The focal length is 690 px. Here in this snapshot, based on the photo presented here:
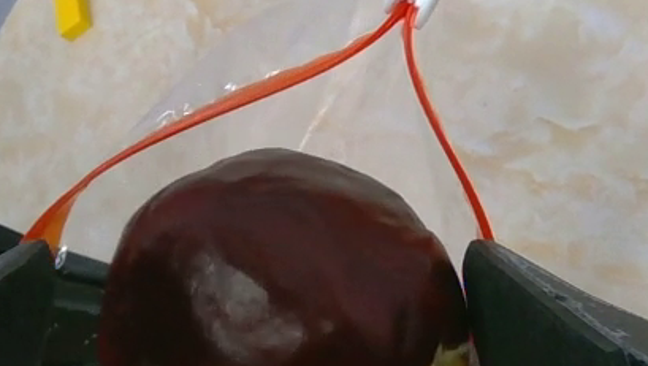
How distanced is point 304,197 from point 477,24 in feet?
0.833

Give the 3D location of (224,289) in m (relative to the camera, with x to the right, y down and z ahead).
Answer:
(-0.019, 0.020, 0.127)

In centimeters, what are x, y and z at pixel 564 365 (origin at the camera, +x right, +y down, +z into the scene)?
(3.5, 2.7, 10.3)

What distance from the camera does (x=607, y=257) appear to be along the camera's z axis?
1.012ft

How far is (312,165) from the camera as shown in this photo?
0.493 feet

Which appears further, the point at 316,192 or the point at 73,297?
the point at 73,297

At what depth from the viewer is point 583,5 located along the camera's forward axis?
1.109ft

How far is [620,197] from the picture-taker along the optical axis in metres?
0.311

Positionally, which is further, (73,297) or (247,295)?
(73,297)

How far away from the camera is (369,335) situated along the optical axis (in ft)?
0.410

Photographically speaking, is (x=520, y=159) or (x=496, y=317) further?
(x=520, y=159)

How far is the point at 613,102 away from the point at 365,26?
14.3 cm

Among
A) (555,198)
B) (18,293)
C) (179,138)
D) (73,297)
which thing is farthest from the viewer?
(179,138)

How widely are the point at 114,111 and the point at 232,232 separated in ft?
1.243

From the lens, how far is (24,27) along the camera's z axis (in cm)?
56.0

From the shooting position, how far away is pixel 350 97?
38.9cm

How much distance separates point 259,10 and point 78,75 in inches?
6.55

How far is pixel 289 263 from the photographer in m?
0.128

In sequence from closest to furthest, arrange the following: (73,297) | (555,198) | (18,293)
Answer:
(18,293) < (73,297) < (555,198)

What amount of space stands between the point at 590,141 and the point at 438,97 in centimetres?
7.9

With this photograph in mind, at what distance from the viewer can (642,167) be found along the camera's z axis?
1.016ft

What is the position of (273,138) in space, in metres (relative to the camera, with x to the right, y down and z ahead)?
(-0.031, -0.027, 0.408)

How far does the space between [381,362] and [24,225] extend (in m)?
0.445
